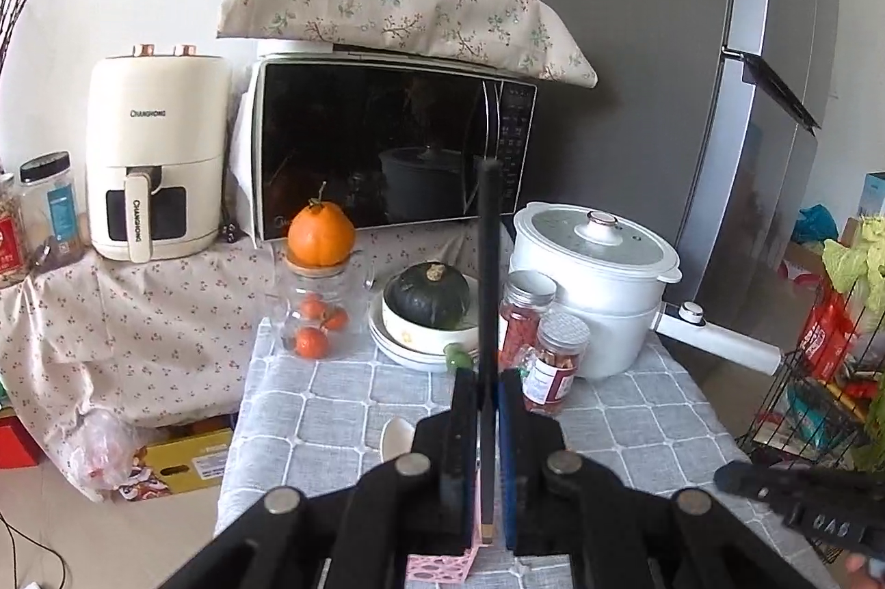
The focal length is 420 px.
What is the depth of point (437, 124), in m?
0.59
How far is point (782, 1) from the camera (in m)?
0.48
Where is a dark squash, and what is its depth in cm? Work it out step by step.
Location: (430, 294)
Opposite edges: (396, 277), (466, 311)
Span in the image = √((466 - 396)² + (311 - 277)²) = 78 px
True span ≈ 9.9 cm
Depth = focal length × true span / span in the image = 420 × 9.9 / 78 = 53.3 cm
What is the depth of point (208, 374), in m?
0.55
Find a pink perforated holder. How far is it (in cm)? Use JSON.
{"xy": [434, 569], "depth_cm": 26.4}
